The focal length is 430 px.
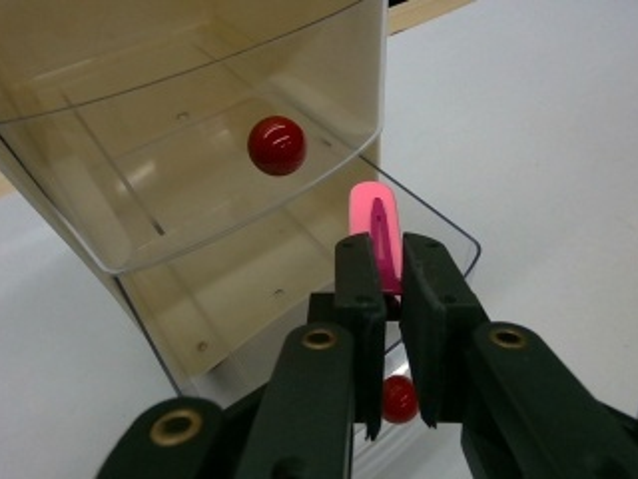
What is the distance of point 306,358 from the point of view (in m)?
0.067

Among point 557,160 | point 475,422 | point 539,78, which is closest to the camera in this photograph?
point 475,422

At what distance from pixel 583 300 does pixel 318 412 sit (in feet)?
0.777

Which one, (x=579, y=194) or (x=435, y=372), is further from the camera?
(x=579, y=194)

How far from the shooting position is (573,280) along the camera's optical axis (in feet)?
0.809

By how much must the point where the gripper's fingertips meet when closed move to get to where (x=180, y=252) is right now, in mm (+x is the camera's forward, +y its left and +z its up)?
(41, 66, 2)

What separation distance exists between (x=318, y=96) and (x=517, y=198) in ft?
0.567

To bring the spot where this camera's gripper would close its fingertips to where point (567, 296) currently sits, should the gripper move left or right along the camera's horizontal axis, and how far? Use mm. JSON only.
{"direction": "right", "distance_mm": 125}

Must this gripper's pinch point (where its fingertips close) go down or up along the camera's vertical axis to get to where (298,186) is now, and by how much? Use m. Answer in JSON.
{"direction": "up", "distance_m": 0.026}

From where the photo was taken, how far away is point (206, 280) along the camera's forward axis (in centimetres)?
25.4

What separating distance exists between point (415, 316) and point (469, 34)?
0.476m

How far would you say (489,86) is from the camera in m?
0.394

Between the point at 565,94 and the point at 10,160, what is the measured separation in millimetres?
417

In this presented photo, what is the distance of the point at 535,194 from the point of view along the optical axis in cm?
29.6

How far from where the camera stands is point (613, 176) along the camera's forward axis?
0.300m

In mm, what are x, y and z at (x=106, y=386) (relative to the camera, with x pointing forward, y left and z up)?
(232, 110, -77)

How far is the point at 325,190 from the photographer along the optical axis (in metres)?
0.267

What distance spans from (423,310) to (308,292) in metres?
0.164

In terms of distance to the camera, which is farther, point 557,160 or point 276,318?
point 557,160

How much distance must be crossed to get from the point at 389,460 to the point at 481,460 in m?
0.143

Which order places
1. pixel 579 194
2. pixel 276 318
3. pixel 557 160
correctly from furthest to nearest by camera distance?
pixel 557 160
pixel 579 194
pixel 276 318

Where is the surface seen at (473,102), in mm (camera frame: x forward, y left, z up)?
(377, -139, 123)

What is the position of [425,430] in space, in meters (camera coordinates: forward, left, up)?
(0.201, -0.051, -0.090)

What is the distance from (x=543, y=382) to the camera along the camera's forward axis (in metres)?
0.057

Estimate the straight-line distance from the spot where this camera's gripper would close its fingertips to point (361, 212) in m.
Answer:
0.024

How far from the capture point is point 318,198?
27.9 centimetres

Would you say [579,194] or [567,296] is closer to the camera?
[567,296]
